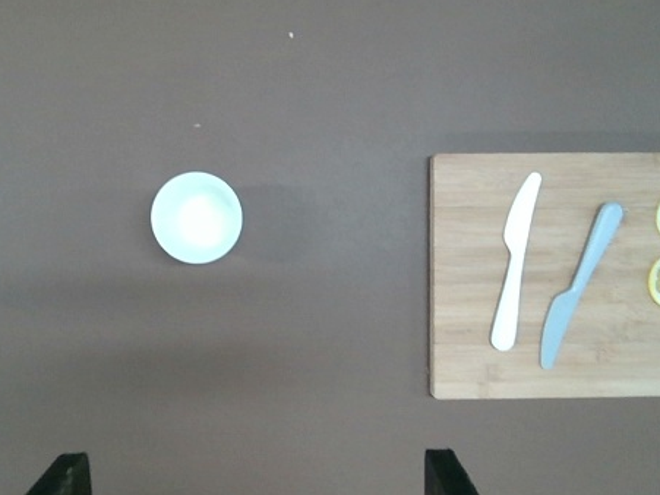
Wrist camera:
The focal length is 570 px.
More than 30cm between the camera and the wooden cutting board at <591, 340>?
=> yes
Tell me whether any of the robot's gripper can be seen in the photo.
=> Yes, dark parts of the gripper show at the bottom edge.
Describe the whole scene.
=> A camera looks down on a plain grey-brown surface with a round, pale item on the left. On the right is a light wooden board holding a white knife and a light blue knife, with bits of something yellow at the edge of the view. Two dark gripper tips show along the bottom.
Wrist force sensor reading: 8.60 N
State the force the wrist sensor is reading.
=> The wrist force sensor reads 8.60 N.
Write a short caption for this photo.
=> Tabletop with knives on a board
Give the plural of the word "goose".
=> Geese
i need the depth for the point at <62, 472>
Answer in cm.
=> about 13.0cm
